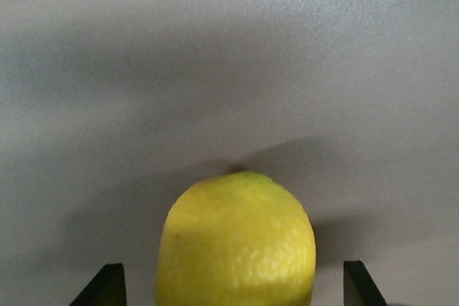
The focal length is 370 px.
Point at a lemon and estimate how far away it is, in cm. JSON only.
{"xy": [236, 262], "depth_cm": 12.2}
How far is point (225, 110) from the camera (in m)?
0.162
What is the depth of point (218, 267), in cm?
12.2
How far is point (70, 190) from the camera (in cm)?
17.1
